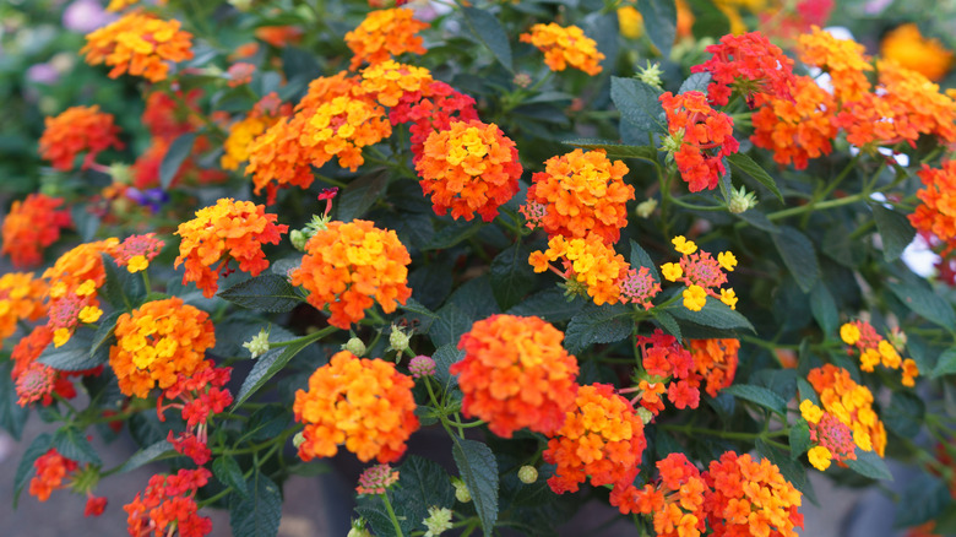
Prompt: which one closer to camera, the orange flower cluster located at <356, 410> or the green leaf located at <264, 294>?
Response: the orange flower cluster

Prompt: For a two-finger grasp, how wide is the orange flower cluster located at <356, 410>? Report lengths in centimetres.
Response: 3.9 centimetres

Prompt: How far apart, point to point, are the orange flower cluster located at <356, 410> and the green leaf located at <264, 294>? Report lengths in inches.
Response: 2.9 inches

